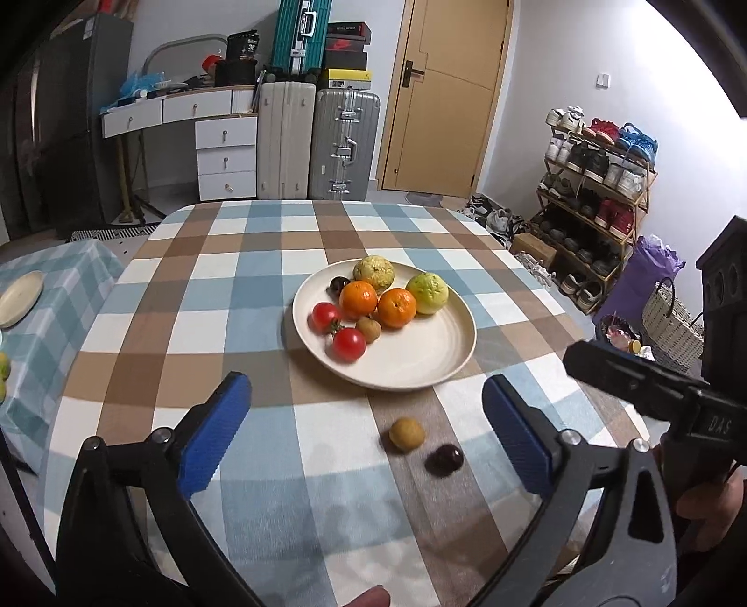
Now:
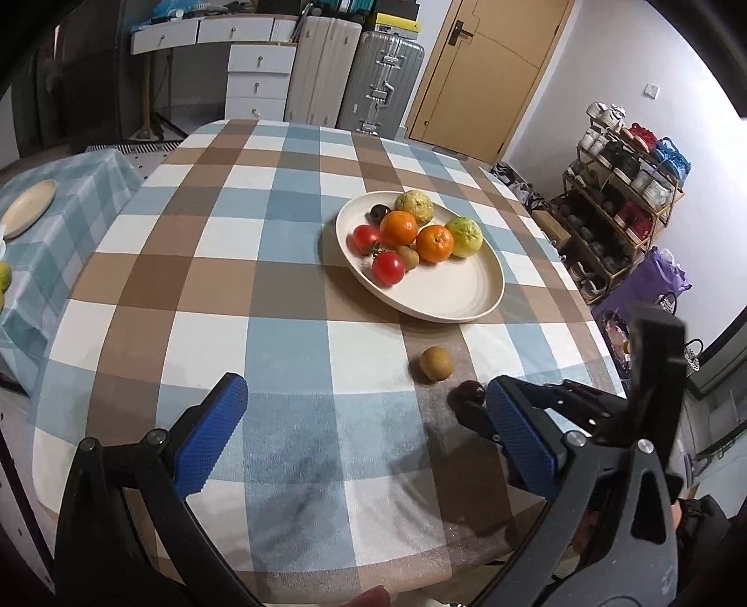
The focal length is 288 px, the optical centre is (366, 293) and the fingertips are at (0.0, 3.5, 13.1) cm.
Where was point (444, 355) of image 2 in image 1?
[412, 425]
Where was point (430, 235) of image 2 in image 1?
[389, 300]
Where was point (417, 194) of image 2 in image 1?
[373, 259]
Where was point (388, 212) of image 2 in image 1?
[346, 284]
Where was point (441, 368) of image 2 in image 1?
[410, 438]
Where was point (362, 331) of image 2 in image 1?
[329, 411]
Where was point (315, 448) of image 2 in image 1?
[292, 528]
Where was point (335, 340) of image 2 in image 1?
[302, 423]
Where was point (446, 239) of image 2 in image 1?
[406, 301]
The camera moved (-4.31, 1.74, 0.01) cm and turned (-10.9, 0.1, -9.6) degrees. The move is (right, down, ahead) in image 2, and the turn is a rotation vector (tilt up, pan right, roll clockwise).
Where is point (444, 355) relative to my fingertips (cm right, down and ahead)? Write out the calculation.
In image 1: (412, 425)
Lens distortion: small
Corrected for the turn = (412, 425) rotated by (10.9, -0.1, 9.6) degrees = (392, 369)
Shift in x = 392 − 444 = -52 px
Pixels from centre = 392 − 366 = 26 px
Depth = (focal length × move right − pixels from centre × move ahead) ÷ shift = (288 × (-4.31) − 26 × 0.01) ÷ (-52) = (-1241.28 − 0.26) ÷ (-52) = -1241.54 ÷ (-52) = 23.9 cm
Right of the camera ≈ 6.7 cm
Down from the camera ≈ 5.4 cm
Offset = (right, down, depth) − fingertips = (6.7, 5.4, 23.9) − (0.0, 3.5, 13.1) = (6.7, 1.9, 10.8) cm
Would closing now pinch that exact spot? no
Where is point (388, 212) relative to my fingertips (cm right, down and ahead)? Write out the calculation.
In image 1: (346, 284)
Lens distortion: small
Corrected for the turn = (346, 284) rotated by (10.9, -0.1, 9.6) degrees = (351, 225)
Shift in x = 351 − 388 = -37 px
Pixels from centre = 351 − 366 = -15 px
Depth = (focal length × move right − pixels from centre × move ahead) ÷ shift = (288 × (-4.31) − (-15) × 0.01) ÷ (-37) = (-1241.28 − (-0.15)) ÷ (-37) = -1241.13 ÷ (-37) = 33.5 cm
Right of the camera ≈ 2.7 cm
Down from the camera ≈ -9.8 cm
Offset = (right, down, depth) − fingertips = (2.7, -9.8, 33.5) − (0.0, 3.5, 13.1) = (2.7, -13.3, 20.4) cm
Would closing now pinch that exact spot? no
